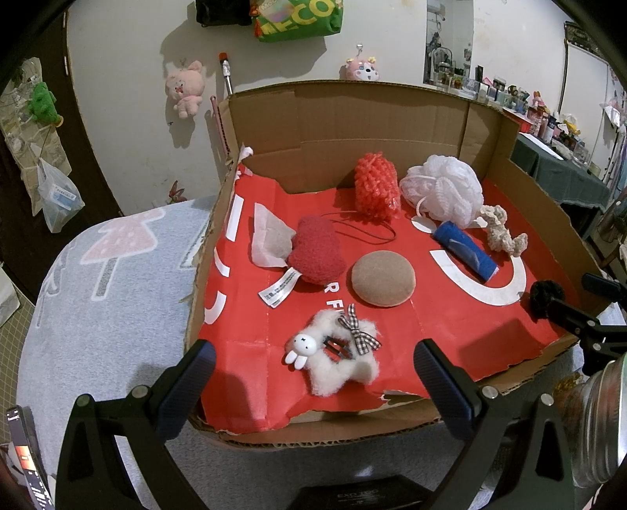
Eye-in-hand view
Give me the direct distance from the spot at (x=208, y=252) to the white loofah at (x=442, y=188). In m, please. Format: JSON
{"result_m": 0.226}
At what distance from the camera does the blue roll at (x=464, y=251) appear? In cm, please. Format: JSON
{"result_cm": 20.3}
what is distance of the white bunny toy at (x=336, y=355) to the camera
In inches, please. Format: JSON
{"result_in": 5.9}
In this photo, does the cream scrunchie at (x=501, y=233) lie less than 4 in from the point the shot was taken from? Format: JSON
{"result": false}
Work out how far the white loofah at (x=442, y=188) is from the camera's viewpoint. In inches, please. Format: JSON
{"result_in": 8.4}
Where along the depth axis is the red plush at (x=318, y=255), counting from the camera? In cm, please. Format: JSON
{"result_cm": 18.6}
